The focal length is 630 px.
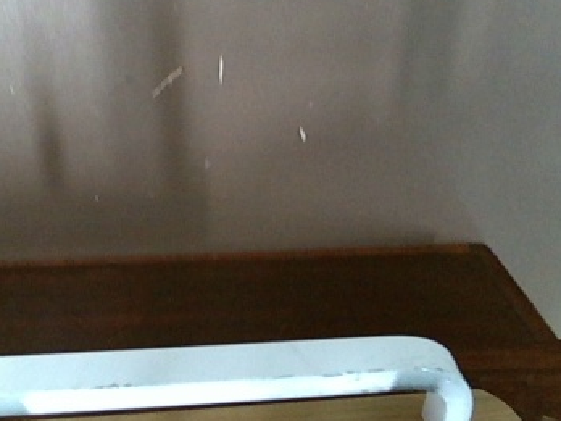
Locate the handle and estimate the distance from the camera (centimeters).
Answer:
(120,387), 15.1 centimeters

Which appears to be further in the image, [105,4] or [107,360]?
[105,4]

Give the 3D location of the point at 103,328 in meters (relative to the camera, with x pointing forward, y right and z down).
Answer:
(0.252, -0.073, 0.049)

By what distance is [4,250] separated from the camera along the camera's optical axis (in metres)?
0.290

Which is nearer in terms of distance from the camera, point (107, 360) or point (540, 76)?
point (107, 360)

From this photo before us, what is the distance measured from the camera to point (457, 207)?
1.045ft

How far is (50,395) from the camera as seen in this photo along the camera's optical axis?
0.148 metres

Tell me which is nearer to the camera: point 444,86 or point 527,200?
point 444,86

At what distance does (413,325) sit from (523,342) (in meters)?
0.043

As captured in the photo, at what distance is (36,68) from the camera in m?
0.249

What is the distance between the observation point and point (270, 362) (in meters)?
0.164

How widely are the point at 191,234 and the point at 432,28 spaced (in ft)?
0.465

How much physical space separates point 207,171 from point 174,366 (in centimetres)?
14.0

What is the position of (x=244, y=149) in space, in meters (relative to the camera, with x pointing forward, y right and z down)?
(0.283, -0.017, -0.027)

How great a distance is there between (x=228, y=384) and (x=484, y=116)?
0.195 meters

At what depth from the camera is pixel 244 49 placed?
0.260m

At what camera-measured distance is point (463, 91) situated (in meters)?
0.287

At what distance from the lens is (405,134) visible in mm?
293
